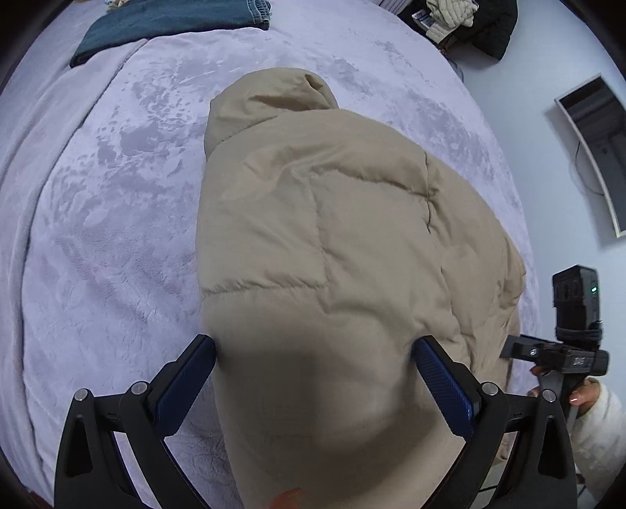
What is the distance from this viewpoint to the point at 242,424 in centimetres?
9.8

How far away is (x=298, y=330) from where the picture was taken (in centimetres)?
10.1

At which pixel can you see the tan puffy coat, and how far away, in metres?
(333, 243), 0.112 metres

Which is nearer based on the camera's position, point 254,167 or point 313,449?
point 313,449

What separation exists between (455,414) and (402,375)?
0.148 ft

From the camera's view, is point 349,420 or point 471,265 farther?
point 471,265

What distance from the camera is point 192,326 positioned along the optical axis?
177 mm

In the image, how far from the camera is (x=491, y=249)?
0.144 metres

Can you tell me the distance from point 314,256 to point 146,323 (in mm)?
159

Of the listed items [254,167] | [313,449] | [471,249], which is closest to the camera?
[313,449]

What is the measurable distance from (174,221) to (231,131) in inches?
3.92

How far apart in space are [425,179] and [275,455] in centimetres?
18.3

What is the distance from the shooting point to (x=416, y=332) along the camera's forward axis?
0.368 feet

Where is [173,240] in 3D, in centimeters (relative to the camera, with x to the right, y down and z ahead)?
(-12.3, -2.4, 18.4)

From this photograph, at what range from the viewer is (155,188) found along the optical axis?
0.186 metres

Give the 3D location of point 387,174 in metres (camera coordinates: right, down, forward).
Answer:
(0.043, -0.056, 0.134)

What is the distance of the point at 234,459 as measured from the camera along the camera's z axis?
101 mm

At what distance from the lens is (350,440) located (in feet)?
0.322

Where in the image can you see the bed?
[98,234]
